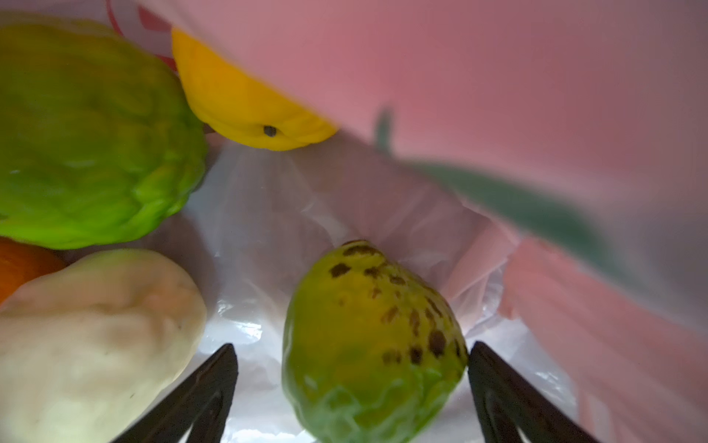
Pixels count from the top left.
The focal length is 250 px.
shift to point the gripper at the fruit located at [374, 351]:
Right 0.9 cm, up 1.8 cm.
